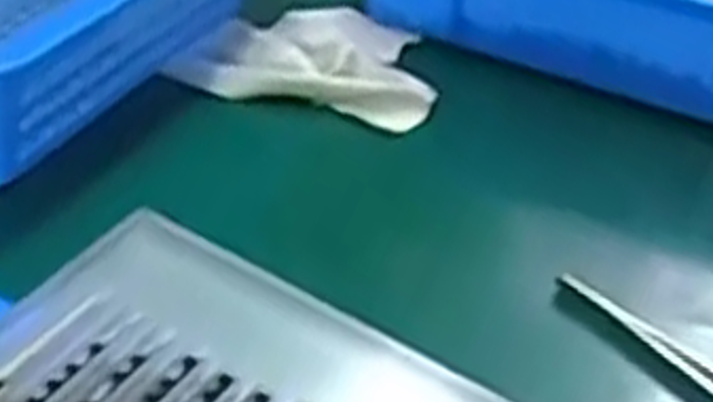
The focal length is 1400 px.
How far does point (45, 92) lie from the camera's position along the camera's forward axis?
57.7 centimetres

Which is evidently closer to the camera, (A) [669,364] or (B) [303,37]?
(A) [669,364]

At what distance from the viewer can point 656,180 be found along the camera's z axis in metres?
0.596

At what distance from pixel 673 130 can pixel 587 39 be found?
0.055 m

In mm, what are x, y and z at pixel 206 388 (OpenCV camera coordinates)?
(-37, 47, 353)

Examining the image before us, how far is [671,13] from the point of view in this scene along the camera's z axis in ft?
1.819

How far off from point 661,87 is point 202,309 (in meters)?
0.289

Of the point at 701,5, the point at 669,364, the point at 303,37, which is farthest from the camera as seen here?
the point at 303,37

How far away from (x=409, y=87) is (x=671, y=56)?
0.110m

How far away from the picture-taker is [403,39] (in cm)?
63.5

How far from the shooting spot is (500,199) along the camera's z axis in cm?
58.6

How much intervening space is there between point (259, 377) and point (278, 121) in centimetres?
25.1

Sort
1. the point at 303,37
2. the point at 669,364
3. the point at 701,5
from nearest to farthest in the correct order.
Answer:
the point at 669,364
the point at 701,5
the point at 303,37

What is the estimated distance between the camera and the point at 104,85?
0.590 metres

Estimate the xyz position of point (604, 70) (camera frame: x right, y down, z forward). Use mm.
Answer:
(107, -56, 602)

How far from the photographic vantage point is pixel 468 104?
1.963ft

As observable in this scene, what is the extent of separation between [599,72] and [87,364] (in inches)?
12.55

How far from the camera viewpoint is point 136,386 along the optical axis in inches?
13.86

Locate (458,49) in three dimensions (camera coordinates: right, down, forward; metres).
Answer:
(0.046, -0.069, 0.633)

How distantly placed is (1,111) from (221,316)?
6.52 inches

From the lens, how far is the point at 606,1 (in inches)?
22.36
